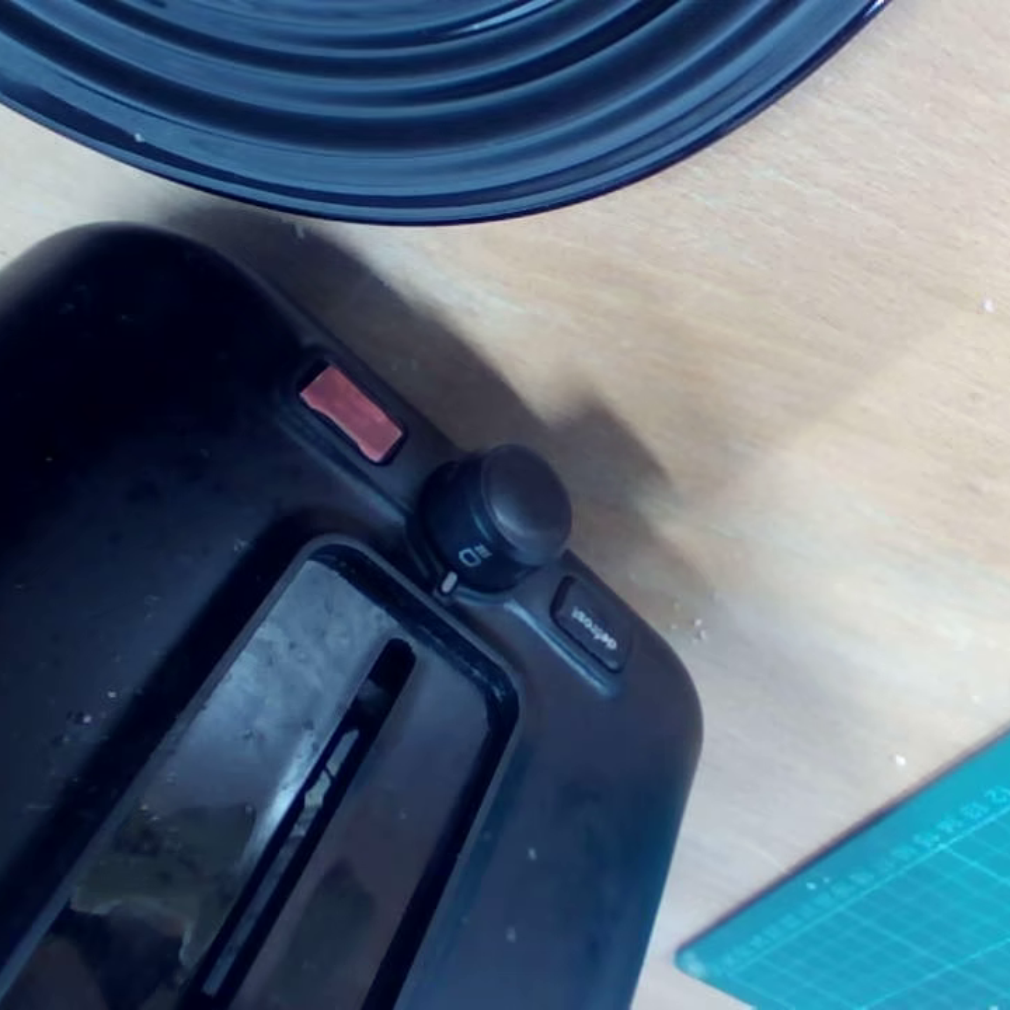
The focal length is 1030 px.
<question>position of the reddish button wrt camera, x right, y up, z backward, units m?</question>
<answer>(-0.084, 0.033, -0.270)</answer>
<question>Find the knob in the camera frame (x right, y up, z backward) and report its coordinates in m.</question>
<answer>(-0.042, 0.007, -0.273)</answer>
